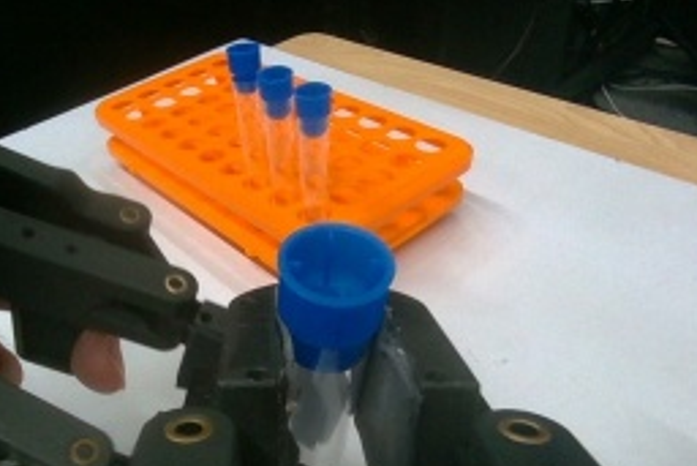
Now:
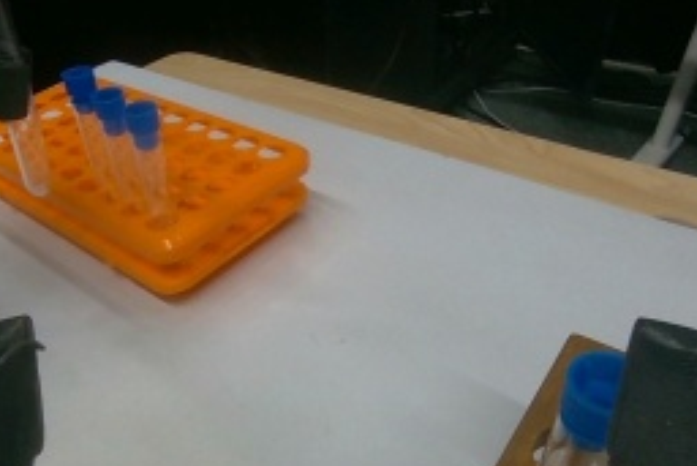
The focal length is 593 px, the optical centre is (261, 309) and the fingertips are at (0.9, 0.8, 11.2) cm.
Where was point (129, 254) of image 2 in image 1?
[271, 245]
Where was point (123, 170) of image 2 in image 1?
[280, 155]
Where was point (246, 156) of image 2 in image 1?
[402, 148]
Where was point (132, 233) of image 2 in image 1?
[277, 222]
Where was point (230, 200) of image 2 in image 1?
[385, 195]
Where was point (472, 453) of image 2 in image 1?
out of view
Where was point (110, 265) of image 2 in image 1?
[248, 255]
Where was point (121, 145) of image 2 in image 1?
[283, 129]
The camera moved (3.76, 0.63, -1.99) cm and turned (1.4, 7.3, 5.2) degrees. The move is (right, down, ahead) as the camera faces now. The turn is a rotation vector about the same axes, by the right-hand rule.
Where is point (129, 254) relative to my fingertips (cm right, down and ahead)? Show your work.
In image 1: (271, 245)
Lens distortion: small
Corrected for the turn = (271, 245) rotated by (-1.4, -7.3, -5.2) degrees = (190, 262)
Disparity in x = 190 − 129 = 61 px
Pixels from centre = 190 − 261 = -71 px
Depth = (focal length × move right − pixels from centre × move ahead) / disparity = (593 × 3.76 − (-71) × (-1.99)) / 61 = (2229.68 − 141.29) / 61 = 2088.39 / 61 = 34.2 cm
Right of the camera = (x − centre x) × depth / focal length = (129 − 261) × 34.2 / 593 = -7.6 cm
Down from the camera = (y − centre y) × depth / focal length = (254 − 309) × 34.2 / 593 = -3.2 cm
Offset = (right, down, depth) − fingertips = (-7.6, -3.2, 34.2) − (0.9, 0.8, 11.2) = (-8.5, -4.0, 23.0) cm
Is that point where the fingertips would close? no
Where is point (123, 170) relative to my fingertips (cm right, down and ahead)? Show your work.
In image 1: (280, 155)
Lens distortion: small
Corrected for the turn = (280, 155) rotated by (-1.4, -7.3, -5.2) degrees = (191, 172)
Disparity in x = 191 − 123 = 68 px
Pixels from centre = 191 − 261 = -70 px
Depth = (focal length × move right − pixels from centre × move ahead) / disparity = (593 × 3.76 − (-70) × (-1.99)) / 68 = (2229.68 − 139.3) / 68 = 2090.38 / 68 = 30.7 cm
Right of the camera = (x − centre x) × depth / focal length = (123 − 261) × 30.7 / 593 = -7.1 cm
Down from the camera = (y − centre y) × depth / focal length = (170 − 309) × 30.7 / 593 = -7.2 cm
Offset = (right, down, depth) − fingertips = (-7.1, -7.2, 30.7) − (0.9, 0.8, 11.2) = (-8.0, -8.0, 19.5) cm
Is that point where the fingertips would close? no
